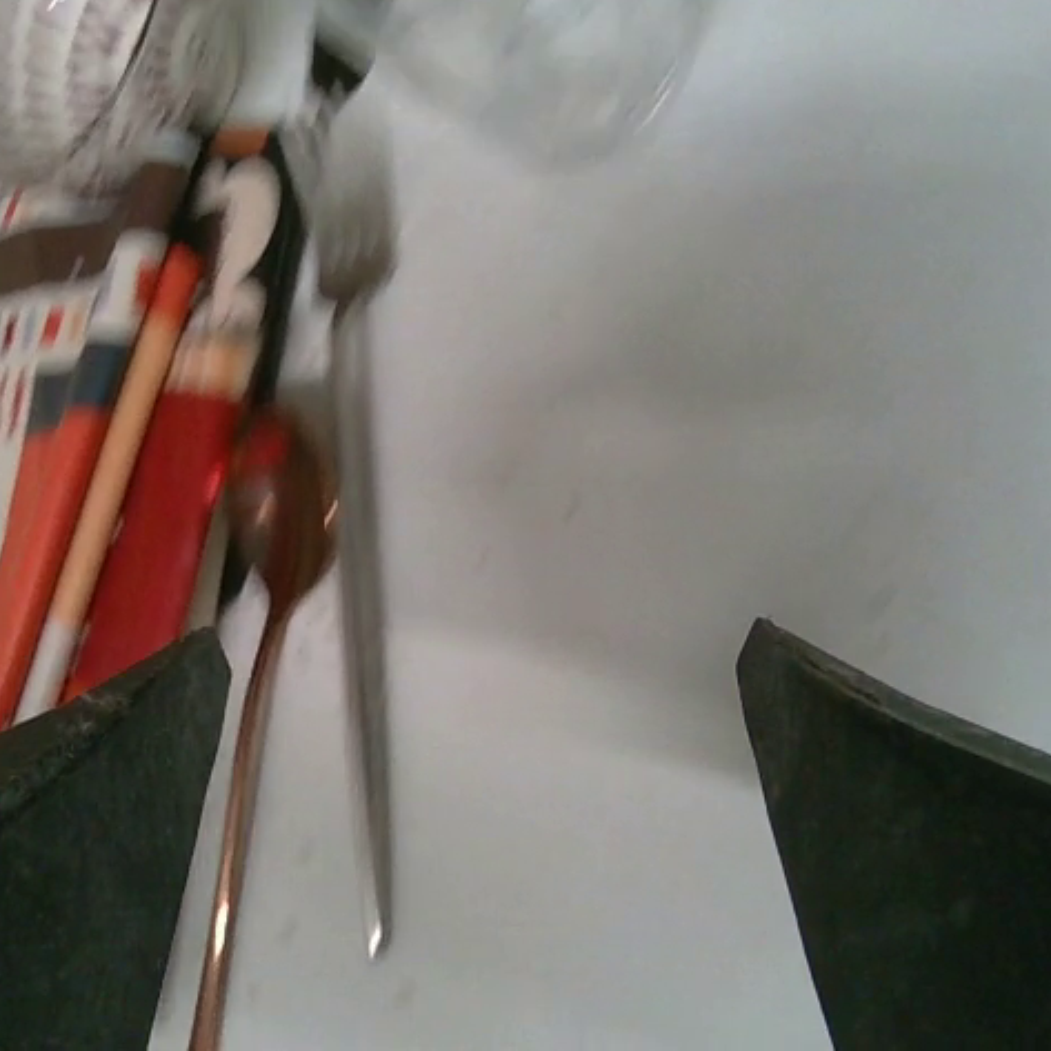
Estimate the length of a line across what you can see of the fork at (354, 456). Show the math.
True span ≈ 19.6 cm
Edge pixels: (354, 112), (354, 814)
Apparent span = 814 - 112 = 702 px
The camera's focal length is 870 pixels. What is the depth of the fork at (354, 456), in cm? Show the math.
Depth = focal length * true span / apparent span = 870 * 19.6 / 702 = 24.3 cm
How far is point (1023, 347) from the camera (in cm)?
16.0
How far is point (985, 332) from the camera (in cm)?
16.3
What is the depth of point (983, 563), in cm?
15.9
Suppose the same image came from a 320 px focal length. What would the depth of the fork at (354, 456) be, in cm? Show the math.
Depth = focal length * true span / apparent span = 320 * 19.6 / 702 = 8.9 cm
